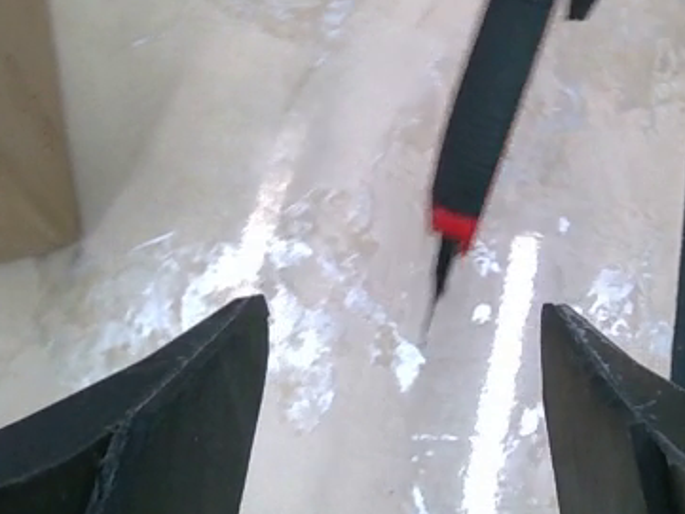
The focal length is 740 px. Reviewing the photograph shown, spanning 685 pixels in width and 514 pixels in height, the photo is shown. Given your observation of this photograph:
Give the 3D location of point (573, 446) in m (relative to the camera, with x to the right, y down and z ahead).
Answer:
(0.035, 0.029, 0.112)

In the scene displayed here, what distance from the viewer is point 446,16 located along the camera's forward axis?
0.434m

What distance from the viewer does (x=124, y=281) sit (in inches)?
14.92

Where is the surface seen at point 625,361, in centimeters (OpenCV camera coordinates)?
(4.1, 1.5, 10.4)

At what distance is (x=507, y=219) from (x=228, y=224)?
0.489 feet

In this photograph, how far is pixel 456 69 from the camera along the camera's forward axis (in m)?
0.425

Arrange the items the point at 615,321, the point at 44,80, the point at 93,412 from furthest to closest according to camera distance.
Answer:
1. the point at 615,321
2. the point at 44,80
3. the point at 93,412

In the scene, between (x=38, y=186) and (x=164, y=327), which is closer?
(x=38, y=186)

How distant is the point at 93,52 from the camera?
0.411 metres

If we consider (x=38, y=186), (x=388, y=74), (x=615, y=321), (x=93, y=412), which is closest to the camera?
(x=93, y=412)

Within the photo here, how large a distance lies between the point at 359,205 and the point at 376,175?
2.0 cm

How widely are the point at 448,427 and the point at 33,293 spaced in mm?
210

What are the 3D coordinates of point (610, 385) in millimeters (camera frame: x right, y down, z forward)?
(35, 17, 95)

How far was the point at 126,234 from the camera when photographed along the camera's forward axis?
0.385 meters

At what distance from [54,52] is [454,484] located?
30.2 centimetres

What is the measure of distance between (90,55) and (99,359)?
16.3 cm

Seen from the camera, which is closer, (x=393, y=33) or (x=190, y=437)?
(x=190, y=437)

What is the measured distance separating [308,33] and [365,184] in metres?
0.098

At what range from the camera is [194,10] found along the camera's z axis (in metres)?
0.423

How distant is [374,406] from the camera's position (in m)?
0.370

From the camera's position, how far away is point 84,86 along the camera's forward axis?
15.97 inches

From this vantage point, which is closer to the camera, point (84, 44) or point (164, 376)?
point (164, 376)

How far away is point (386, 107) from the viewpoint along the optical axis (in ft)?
1.360
